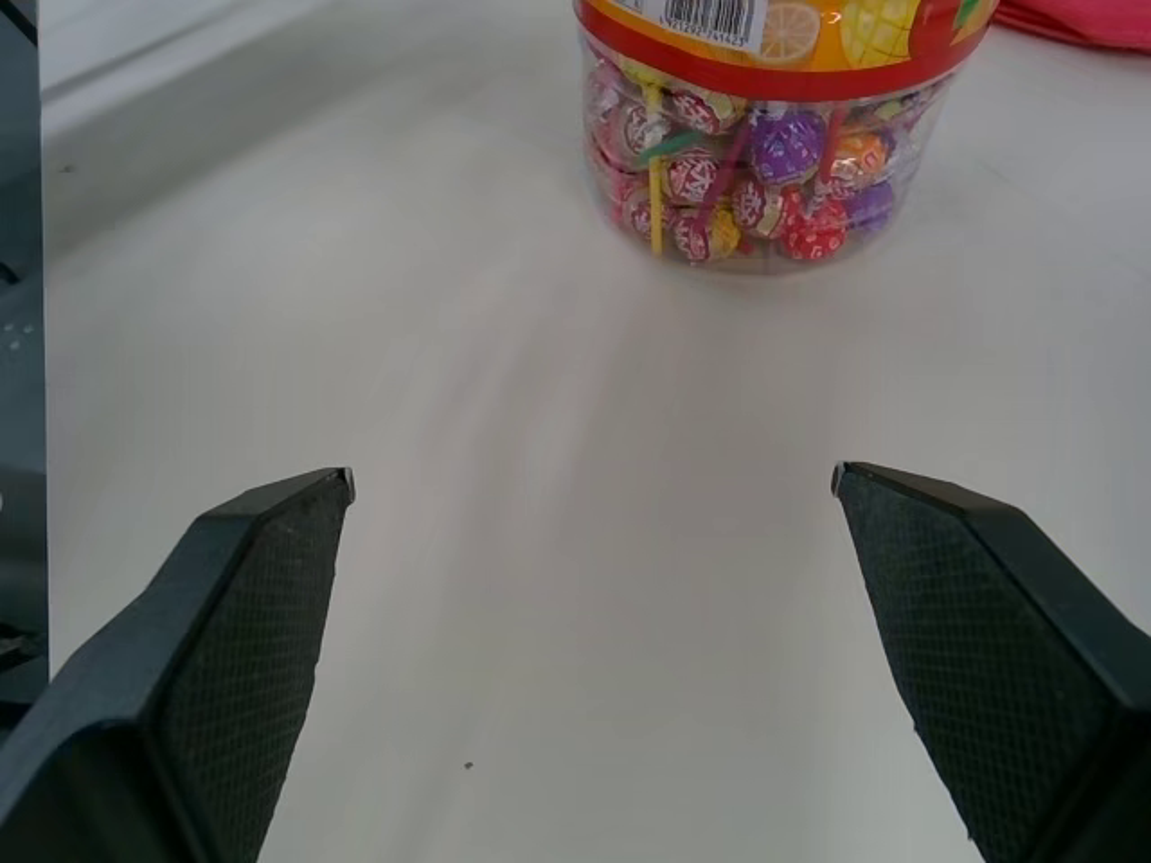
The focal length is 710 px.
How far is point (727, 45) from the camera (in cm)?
20.7
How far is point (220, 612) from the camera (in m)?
0.06
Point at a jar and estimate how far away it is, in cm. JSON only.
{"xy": [758, 130], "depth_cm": 22.9}
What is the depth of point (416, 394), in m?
0.25
